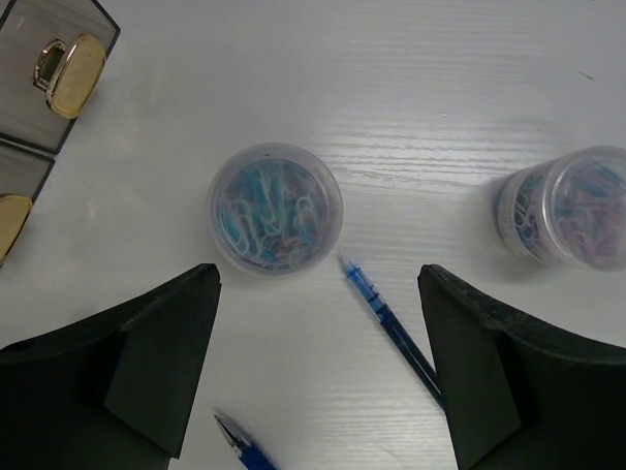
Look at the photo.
(1) Is the arm lined up on the blue pen near [398, 335], give or take 0.04 metres? Yes or no?
Solution: No.
(2) what's the forward distance to the blue pen near [398, 335] from the fingertips along the tool axis
Solution: 0.013 metres from the fingertips.
